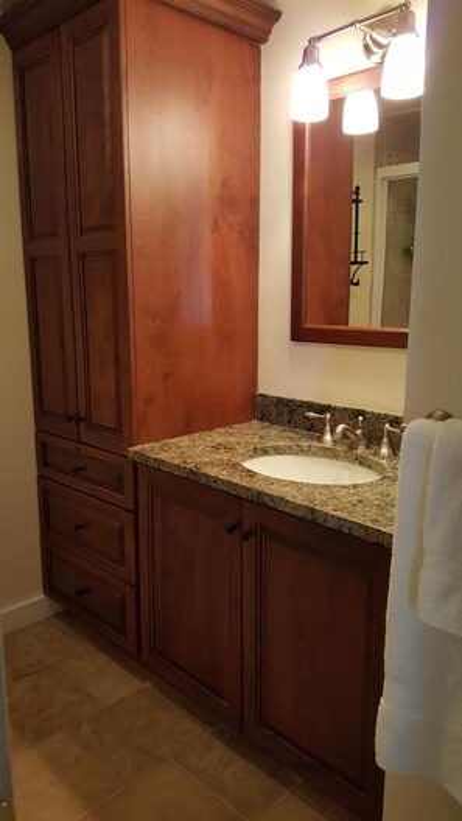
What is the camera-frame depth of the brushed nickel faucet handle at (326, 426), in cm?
190.7
